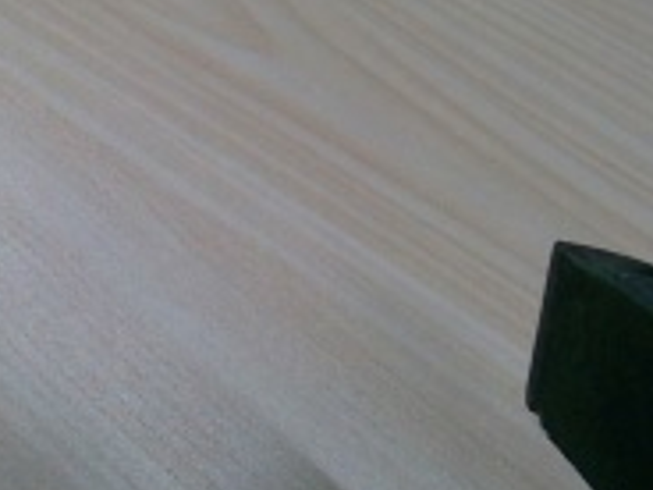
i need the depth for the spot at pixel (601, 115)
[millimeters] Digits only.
205
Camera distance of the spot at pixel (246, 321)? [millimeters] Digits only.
138
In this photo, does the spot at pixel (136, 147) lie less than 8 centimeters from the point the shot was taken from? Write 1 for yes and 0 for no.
0
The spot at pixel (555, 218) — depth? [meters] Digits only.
0.179
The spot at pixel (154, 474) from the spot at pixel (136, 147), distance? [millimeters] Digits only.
65
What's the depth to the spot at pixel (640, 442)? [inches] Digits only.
3.5
